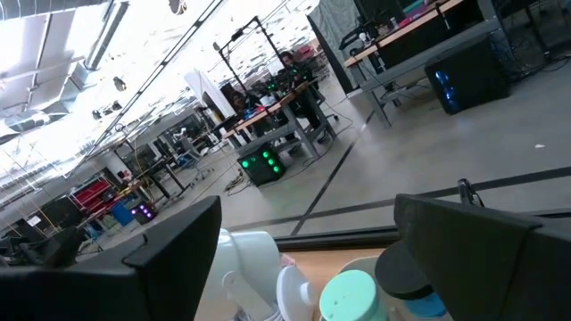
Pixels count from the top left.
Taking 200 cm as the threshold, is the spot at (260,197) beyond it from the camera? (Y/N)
Y
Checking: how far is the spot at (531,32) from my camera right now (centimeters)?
Estimated at 248.3 cm.
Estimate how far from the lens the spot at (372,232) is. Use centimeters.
Estimated at 38.6 cm.
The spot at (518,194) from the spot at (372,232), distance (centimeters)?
It comes to 142.7 cm.
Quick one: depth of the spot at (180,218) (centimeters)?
I'd say 8.4 cm.
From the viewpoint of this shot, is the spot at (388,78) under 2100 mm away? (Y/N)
N
